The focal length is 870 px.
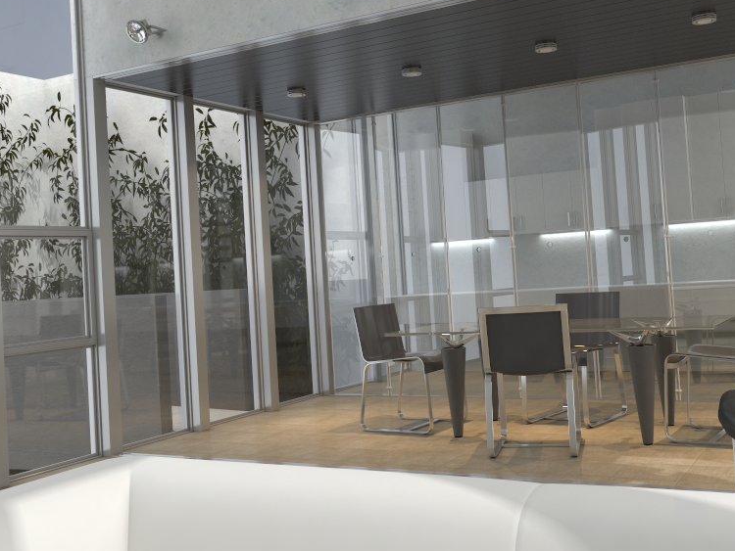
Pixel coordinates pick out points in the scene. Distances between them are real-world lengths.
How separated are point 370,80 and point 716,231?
117 inches

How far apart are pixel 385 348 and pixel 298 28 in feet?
8.62

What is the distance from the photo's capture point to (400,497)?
190 cm

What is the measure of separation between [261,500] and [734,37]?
5.34 metres

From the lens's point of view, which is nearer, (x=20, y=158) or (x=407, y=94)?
(x=20, y=158)

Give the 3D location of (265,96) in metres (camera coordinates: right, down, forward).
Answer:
(-0.85, -1.49, 7.22)

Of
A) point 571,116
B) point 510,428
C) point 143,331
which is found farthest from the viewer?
point 571,116

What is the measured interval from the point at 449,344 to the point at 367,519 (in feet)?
13.8

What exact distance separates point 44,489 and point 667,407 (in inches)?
185

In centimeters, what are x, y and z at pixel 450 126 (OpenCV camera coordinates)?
(76, -136, 786)

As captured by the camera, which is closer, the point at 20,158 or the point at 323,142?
the point at 20,158

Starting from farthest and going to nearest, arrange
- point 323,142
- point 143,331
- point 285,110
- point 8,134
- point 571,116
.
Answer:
point 323,142 → point 285,110 → point 571,116 → point 143,331 → point 8,134

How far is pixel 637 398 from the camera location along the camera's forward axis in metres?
5.37

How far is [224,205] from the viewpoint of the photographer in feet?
24.9

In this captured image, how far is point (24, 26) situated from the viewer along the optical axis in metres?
5.92

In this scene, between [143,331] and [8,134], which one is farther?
[143,331]

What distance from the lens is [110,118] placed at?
6.53 meters

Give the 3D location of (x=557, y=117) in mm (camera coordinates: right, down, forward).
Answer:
(1626, -1353, 7326)

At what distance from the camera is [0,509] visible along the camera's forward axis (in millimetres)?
2043

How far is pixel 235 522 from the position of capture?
2.07m

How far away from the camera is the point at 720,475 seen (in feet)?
14.9

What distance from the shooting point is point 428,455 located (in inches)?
218

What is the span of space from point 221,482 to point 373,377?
244 inches
